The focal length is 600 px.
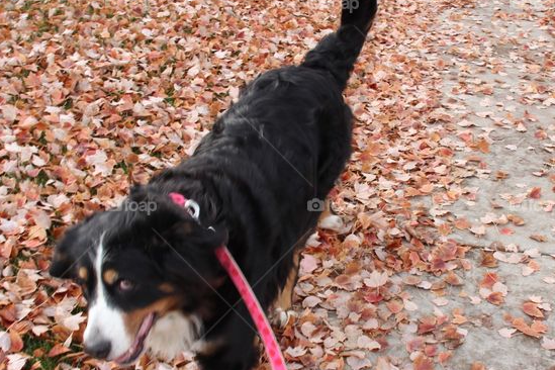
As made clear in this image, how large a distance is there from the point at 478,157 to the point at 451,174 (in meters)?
0.51

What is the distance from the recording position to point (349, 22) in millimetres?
4574

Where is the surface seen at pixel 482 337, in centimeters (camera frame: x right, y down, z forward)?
(136, 101, 382)

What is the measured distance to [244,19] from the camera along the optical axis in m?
9.07

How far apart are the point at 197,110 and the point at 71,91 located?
1.29 metres

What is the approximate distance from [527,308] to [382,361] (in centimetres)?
116

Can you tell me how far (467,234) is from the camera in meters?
4.85

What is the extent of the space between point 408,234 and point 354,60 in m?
1.45

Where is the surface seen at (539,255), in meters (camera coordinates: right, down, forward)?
(2.06, 0.55, 4.56)

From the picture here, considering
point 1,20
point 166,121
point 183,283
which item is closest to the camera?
point 183,283

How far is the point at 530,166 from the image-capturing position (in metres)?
5.81

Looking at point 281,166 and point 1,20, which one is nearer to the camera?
point 281,166

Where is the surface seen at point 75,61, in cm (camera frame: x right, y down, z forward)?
(-226, -138, 698)

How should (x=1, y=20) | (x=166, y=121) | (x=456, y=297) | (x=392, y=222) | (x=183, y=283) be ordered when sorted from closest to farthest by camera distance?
(x=183, y=283) → (x=456, y=297) → (x=392, y=222) → (x=166, y=121) → (x=1, y=20)

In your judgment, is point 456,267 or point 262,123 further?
point 456,267

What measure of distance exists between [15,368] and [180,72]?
443 cm

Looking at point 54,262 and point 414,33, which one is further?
point 414,33

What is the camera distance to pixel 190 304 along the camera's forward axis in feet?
8.55

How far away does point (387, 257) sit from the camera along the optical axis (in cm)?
460

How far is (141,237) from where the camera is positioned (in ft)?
7.90

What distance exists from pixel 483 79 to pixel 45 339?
642 cm

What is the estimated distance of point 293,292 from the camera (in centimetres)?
419

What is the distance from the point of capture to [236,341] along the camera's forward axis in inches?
108
